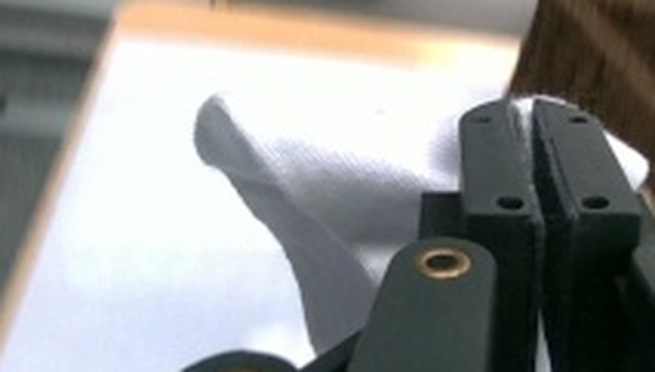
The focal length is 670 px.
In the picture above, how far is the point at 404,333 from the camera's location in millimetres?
62

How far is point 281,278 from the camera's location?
0.299 metres

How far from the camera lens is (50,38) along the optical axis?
149.5 cm

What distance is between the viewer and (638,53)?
324mm

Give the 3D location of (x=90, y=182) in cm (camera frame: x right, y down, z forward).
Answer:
(-10.5, -0.3, 32.8)

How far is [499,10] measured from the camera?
6.696 ft

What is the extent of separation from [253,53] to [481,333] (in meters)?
0.386

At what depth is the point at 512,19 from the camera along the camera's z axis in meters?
2.008

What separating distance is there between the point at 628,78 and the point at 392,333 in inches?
8.17

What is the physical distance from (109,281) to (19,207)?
0.944 meters

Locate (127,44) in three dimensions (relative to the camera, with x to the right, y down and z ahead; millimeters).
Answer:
(-116, -85, 416)

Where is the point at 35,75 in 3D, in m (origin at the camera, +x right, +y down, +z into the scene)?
(-0.555, -0.220, 1.400)

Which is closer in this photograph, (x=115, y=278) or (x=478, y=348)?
(x=478, y=348)

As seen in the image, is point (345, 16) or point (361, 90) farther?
point (345, 16)

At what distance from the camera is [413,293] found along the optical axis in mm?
68

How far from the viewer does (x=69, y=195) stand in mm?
320

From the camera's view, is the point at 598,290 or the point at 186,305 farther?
the point at 186,305

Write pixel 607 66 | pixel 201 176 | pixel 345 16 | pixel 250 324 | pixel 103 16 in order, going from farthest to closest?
pixel 345 16, pixel 103 16, pixel 201 176, pixel 250 324, pixel 607 66

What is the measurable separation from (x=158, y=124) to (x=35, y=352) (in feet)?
0.449

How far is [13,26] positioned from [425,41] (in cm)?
122.8

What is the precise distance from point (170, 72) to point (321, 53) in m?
0.114

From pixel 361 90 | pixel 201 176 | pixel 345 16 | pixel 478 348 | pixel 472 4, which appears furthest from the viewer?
pixel 472 4

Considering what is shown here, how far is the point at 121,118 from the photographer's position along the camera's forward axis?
1.194 feet
